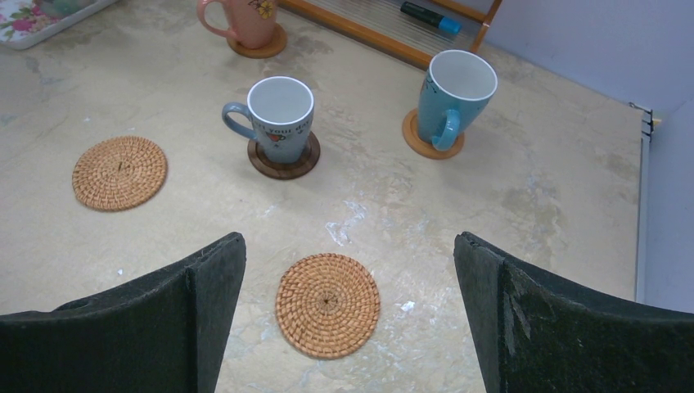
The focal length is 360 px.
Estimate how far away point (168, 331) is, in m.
0.088
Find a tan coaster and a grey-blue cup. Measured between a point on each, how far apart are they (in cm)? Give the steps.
Tan coaster: at (328, 302), depth ≈ 36.4 cm
Grey-blue cup: at (278, 110), depth ≈ 39.7 cm
Difference across the image ≈ 21.3 cm
Depth difference = 39.7 - 36.4 = 3.3 cm
Distance = sqrt(difference across the image^2 + depth difference^2) = sqrt(21.3^2 + 3.3^2) = 21.6 cm
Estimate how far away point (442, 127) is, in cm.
43.0
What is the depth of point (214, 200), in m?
0.406
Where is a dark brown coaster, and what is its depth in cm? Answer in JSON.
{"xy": [278, 171], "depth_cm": 42.9}
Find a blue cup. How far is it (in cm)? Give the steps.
Pixel: (461, 82)
Opposite edges: (421, 138), (476, 56)
Size in the image = sqrt((476 - 421)^2 + (138 - 56)^2) = 99 px
Actual size ≈ 11.8 cm
Distance from the camera = focal length * actual size / size in the image = 360 * 11.8 / 99 = 42.9 cm
